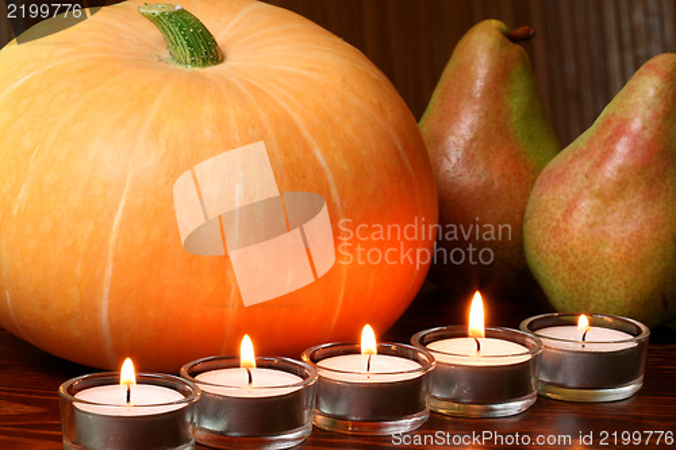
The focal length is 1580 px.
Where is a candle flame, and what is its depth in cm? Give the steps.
Position in the image: (476, 316)
Edge pixels: (476, 337), (477, 291)
Size in pixels = √((477 − 476)² + (337 − 291)²) = 46 px
Actual size ≈ 1.8 cm
Distance = focal length × actual size / size in pixels = 1580 × 1.8 / 46 = 61.8 cm
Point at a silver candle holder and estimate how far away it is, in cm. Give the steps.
Position in the image: (253, 404)
Edge pixels: (198, 403), (312, 407)
Size in pixels = √((312 − 198)² + (407 − 403)²) = 114 px
Actual size ≈ 3.8 cm
Distance = focal length × actual size / size in pixels = 1580 × 3.8 / 114 = 52.7 cm
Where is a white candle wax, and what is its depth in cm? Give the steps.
Position in the image: (138, 400)
Edge pixels: (76, 403), (184, 397)
Size in pixels = √((184 − 76)² + (403 − 397)²) = 108 px
Actual size ≈ 3.6 cm
Distance = focal length × actual size / size in pixels = 1580 × 3.6 / 108 = 52.7 cm
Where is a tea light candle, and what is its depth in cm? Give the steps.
Position in the image: (127, 411)
Edge pixels: (61, 411), (191, 411)
Size in pixels = 191 − 61 = 130 px
Actual size ≈ 4.2 cm
Distance = focal length × actual size / size in pixels = 1580 × 4.2 / 130 = 51.0 cm
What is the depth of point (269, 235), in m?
0.59
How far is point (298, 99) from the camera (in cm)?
61.7
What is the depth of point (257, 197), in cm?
58.9
